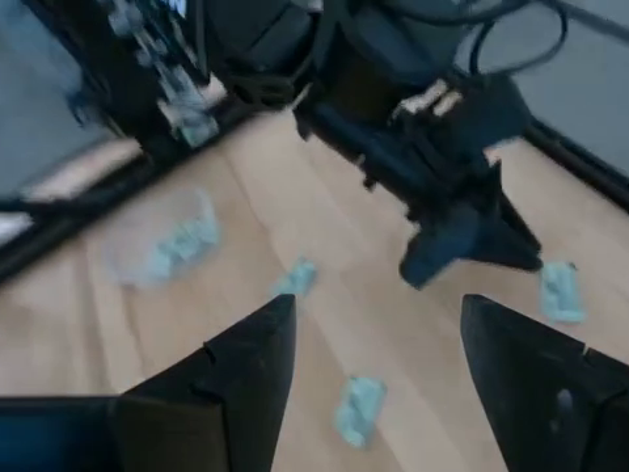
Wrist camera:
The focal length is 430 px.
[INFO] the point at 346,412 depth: 15 inches
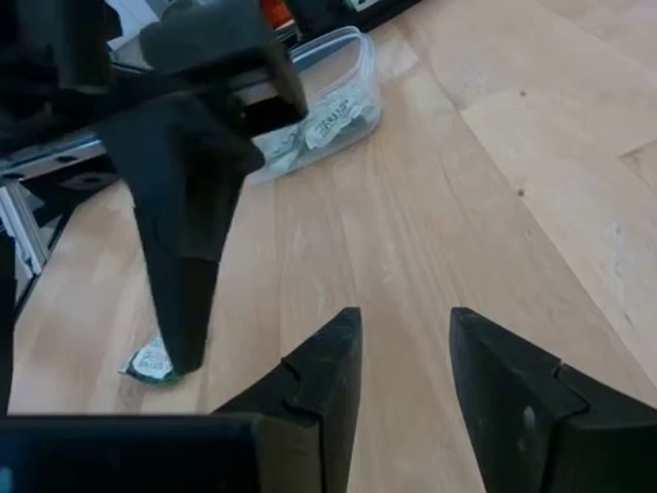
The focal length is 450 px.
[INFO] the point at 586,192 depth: 8 inches
